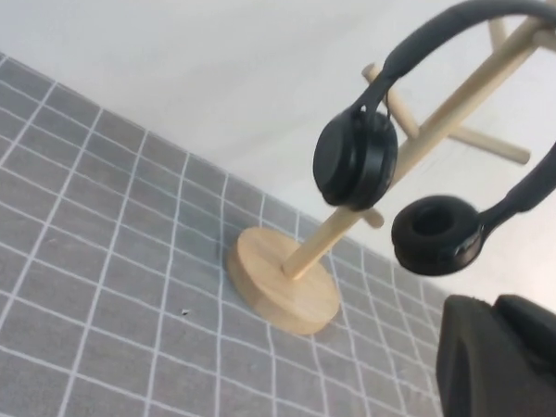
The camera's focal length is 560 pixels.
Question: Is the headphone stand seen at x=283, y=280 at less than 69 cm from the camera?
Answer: yes

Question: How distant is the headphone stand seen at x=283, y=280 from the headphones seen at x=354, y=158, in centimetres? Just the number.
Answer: 17.2

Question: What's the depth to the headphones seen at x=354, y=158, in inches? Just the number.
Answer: 16.2

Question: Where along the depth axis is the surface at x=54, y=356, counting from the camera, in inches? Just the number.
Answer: 14.0

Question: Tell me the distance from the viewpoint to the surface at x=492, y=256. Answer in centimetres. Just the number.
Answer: 79.9

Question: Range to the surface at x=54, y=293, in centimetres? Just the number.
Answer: 39.7

